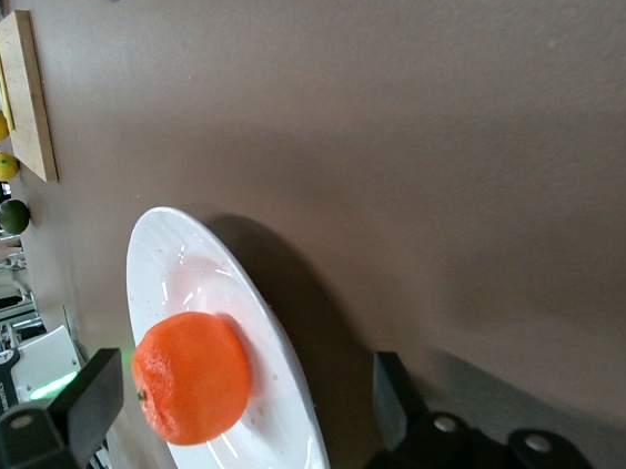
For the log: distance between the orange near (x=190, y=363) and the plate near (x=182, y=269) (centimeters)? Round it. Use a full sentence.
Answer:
The distance separating the orange near (x=190, y=363) and the plate near (x=182, y=269) is roughly 7 centimeters.
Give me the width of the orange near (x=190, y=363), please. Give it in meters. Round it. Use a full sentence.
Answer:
Measured across, the orange near (x=190, y=363) comes to 0.06 meters.
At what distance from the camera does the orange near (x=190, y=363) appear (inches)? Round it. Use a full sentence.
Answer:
Seen from the camera, the orange near (x=190, y=363) lies at a depth of 9 inches.
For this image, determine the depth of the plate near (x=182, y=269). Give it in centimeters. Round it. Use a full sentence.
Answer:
The estimated depth of the plate near (x=182, y=269) from the camera is 28 centimeters.
